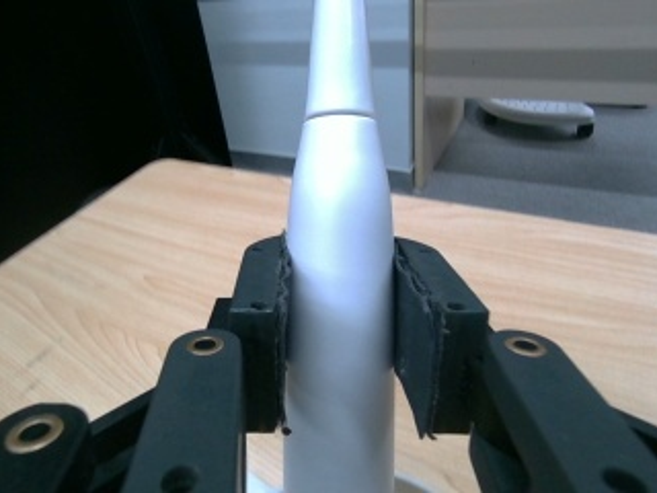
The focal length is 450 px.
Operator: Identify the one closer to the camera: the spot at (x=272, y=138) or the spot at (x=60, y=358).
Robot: I'd say the spot at (x=60, y=358).
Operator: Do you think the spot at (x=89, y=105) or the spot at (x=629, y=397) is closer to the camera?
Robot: The spot at (x=629, y=397) is closer to the camera.
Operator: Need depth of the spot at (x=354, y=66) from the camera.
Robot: 9.6 centimetres.
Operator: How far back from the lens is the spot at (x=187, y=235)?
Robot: 40.9 centimetres, roughly.
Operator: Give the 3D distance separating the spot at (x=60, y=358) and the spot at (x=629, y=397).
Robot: Close to 35.6 centimetres.
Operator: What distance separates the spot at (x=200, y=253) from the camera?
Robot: Its depth is about 38.6 centimetres.
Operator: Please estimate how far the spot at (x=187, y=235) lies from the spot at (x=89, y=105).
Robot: 84.6 centimetres
